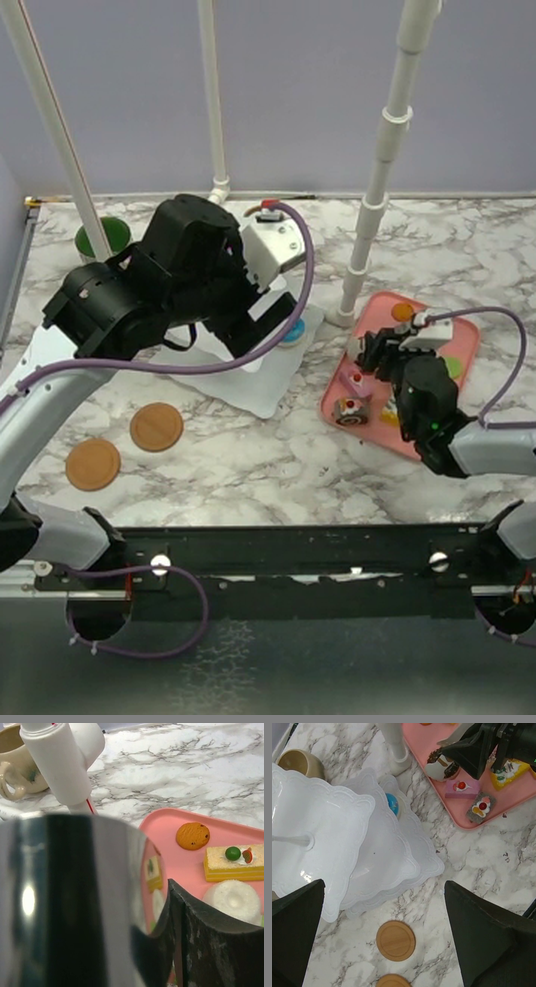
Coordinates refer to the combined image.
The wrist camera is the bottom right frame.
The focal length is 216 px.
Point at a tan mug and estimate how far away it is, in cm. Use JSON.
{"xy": [301, 761], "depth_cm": 48.9}
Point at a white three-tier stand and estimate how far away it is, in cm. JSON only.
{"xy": [315, 833], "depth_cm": 25.6}
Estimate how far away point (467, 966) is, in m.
0.10
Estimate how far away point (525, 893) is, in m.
0.42
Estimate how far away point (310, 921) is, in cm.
12.4
